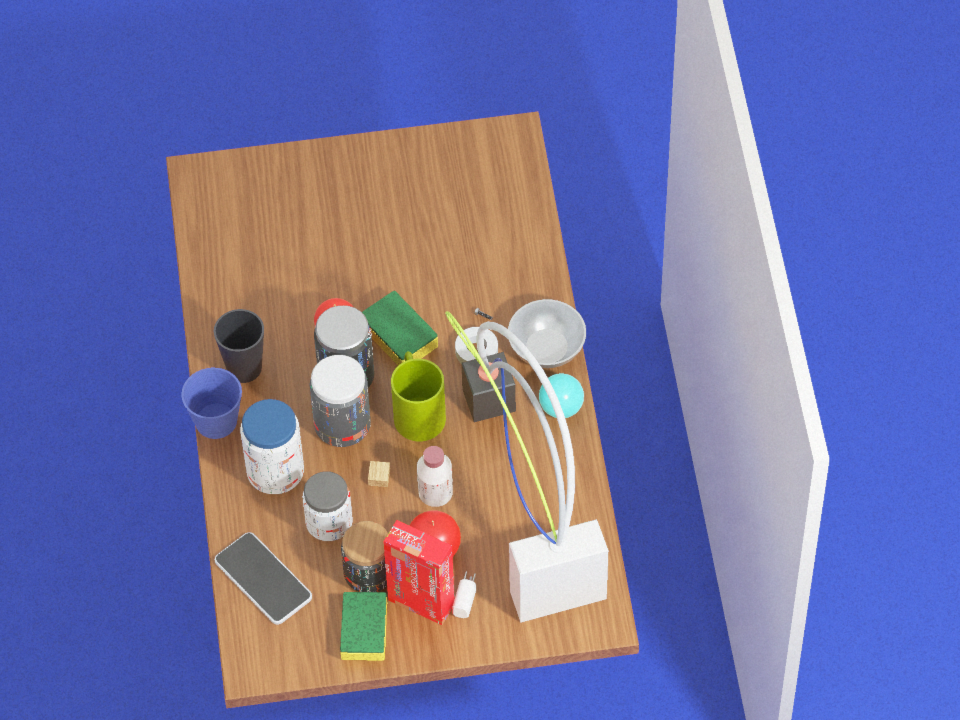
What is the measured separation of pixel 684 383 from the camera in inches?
214.52

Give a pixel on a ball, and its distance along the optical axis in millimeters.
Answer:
[565, 394], 4742 millimeters

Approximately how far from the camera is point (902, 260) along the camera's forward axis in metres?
5.686

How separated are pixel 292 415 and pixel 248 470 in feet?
0.416

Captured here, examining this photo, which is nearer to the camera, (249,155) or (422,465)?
(422,465)

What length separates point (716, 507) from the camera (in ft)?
17.183

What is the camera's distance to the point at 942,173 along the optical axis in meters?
5.787

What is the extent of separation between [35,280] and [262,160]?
2.603 feet

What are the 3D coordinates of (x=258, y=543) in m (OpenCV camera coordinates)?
(-0.322, 0.267, 4.676)

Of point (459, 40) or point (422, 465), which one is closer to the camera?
point (422, 465)

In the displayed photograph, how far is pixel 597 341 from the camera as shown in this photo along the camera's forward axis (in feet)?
18.387

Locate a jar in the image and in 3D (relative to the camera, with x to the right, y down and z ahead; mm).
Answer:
(272,446), at (-298, 124, 4617)

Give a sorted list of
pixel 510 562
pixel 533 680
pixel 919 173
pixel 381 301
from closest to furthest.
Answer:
pixel 510 562 → pixel 381 301 → pixel 533 680 → pixel 919 173

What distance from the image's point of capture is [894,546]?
5.374 meters

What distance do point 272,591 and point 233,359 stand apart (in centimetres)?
36.7

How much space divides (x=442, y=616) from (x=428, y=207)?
28.88 inches

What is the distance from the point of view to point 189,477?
215.31 inches

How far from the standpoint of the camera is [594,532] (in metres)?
4.519

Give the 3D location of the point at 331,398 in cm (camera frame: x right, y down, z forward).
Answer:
(-21.5, 5.6, 466.1)
